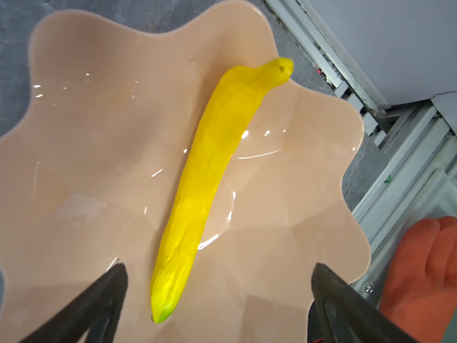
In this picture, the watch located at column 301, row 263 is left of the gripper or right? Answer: No watch in this image
From the wrist cam's point of view, where is the tan wavy plate located at column 75, row 148 relative to the gripper's aim, horizontally and vertically? Use centimeters. Answer: 9.7 cm left / 4.0 cm up
If the gripper were to line up with the orange-red glove located at column 428, row 267, would it shift left or right? Answer: Right
